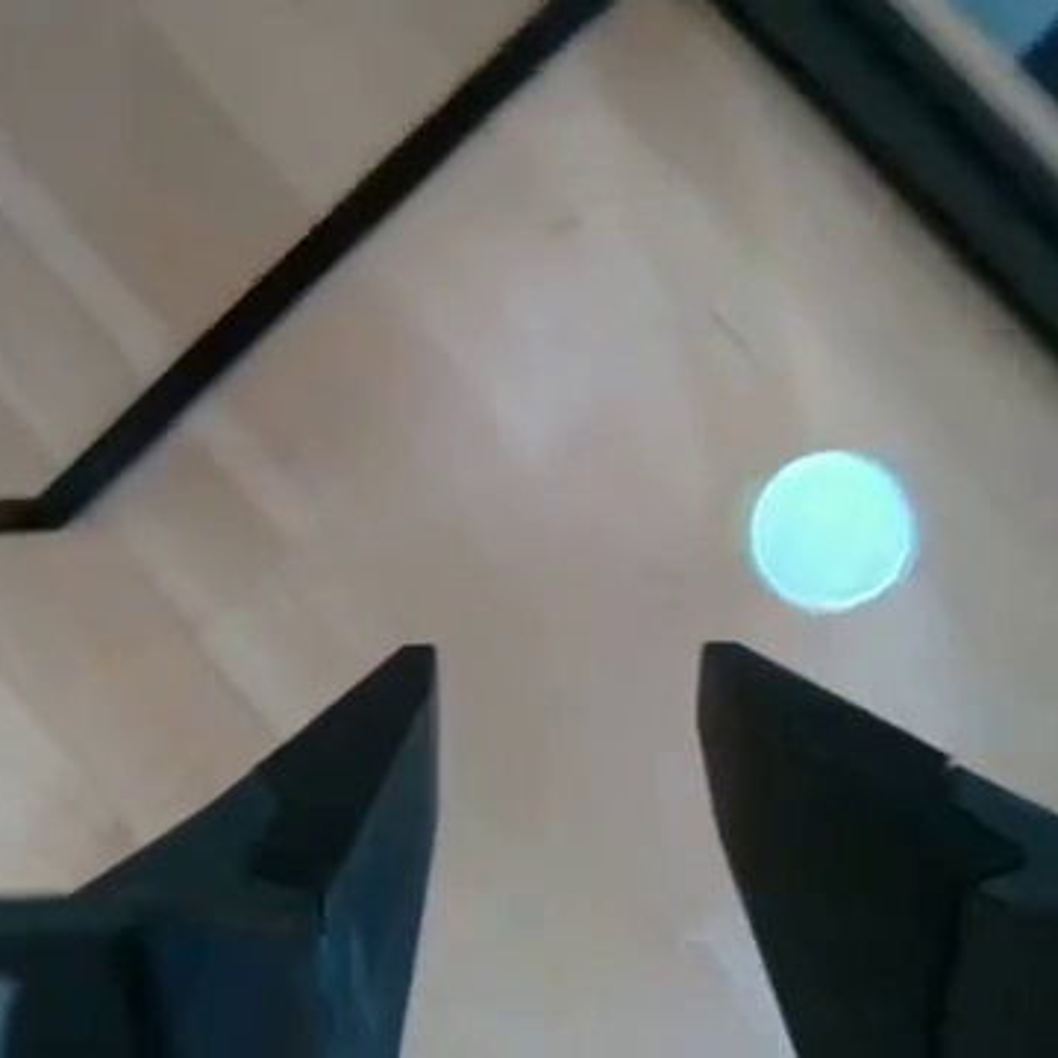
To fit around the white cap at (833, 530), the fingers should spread 0.039 metres.
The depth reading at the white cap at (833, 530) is 0.225 metres.
